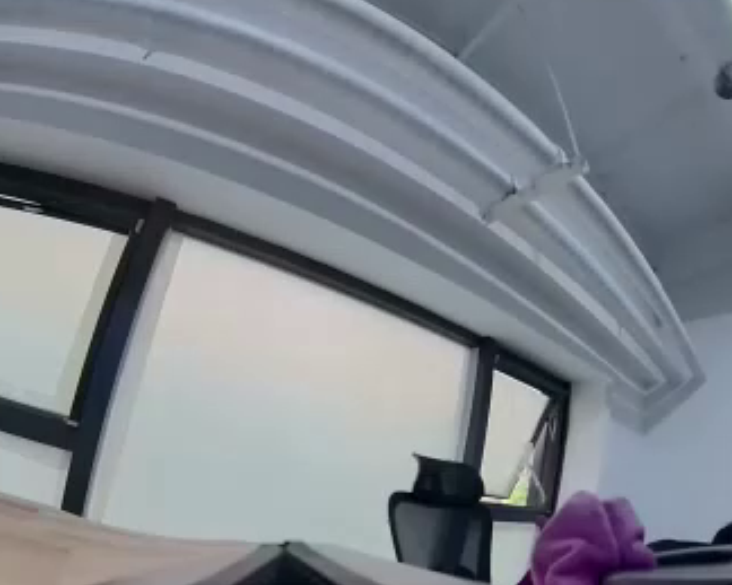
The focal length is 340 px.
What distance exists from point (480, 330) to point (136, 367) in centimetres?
155.2

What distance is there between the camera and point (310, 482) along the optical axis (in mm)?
1146

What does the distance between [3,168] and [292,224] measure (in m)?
1.114

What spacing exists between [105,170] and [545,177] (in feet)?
4.639

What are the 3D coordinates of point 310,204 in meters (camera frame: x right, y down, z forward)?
(-0.168, -0.285, 1.106)

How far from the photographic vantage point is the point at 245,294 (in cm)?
124.4

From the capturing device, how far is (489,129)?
3.382 feet

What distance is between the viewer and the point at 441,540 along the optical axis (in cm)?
88.0

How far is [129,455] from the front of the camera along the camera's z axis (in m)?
0.846

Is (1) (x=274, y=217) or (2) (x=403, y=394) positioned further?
(2) (x=403, y=394)

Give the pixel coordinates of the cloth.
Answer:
(590, 543)

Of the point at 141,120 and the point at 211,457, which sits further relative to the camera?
the point at 211,457

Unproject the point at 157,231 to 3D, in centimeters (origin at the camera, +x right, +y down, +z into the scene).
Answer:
(-69.5, -24.3, 104.8)

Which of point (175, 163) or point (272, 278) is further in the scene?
point (272, 278)

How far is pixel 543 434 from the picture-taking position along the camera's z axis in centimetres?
204.5

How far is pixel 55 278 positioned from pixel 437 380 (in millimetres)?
1642

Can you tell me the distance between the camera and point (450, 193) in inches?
49.63

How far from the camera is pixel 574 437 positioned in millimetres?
1974
